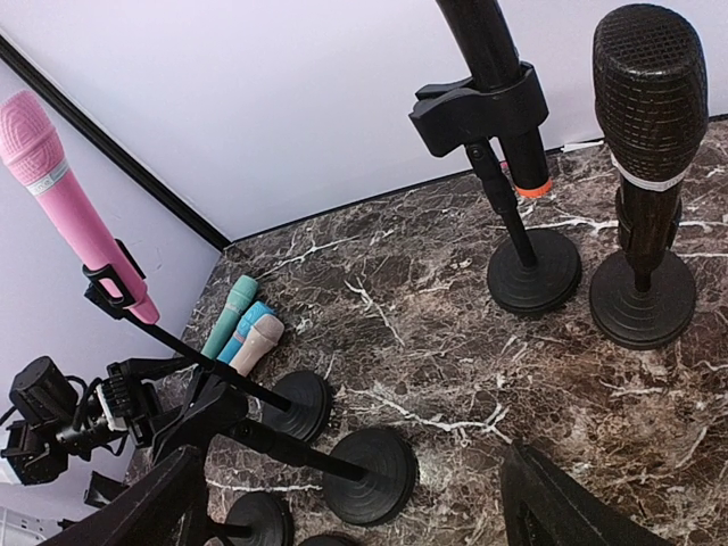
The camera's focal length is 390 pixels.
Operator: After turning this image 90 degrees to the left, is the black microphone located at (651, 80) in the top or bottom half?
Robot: top
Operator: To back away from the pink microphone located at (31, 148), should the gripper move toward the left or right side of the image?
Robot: right
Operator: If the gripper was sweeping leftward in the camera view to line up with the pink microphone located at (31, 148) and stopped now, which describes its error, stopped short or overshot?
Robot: stopped short
